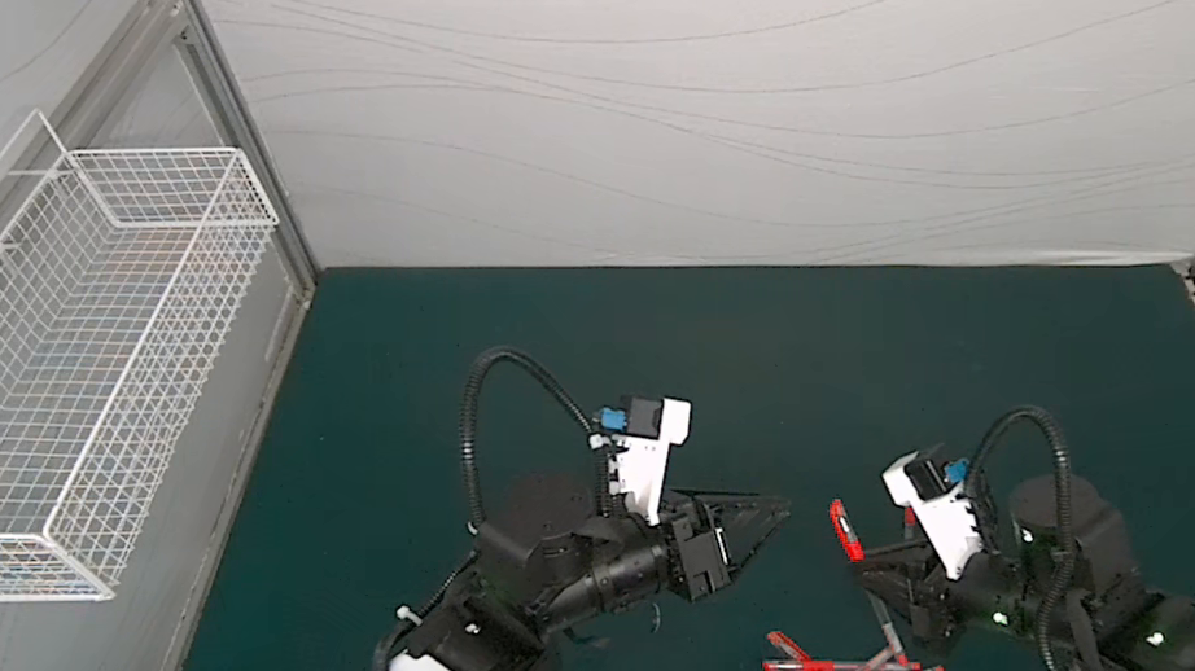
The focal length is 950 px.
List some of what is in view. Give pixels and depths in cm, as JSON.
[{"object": "white wire basket", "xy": [3, 429], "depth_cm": 69.0}]
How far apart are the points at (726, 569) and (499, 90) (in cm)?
64.3
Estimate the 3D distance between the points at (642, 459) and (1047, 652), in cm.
30.2
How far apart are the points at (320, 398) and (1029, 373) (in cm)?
86.9
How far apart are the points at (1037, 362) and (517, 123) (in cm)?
68.6
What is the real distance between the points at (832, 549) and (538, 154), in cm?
61.1
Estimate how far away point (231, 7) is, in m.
0.98
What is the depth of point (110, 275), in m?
0.79
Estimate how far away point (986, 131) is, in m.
1.08
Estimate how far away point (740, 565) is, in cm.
68.5
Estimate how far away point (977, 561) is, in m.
0.71
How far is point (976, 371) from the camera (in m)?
1.15
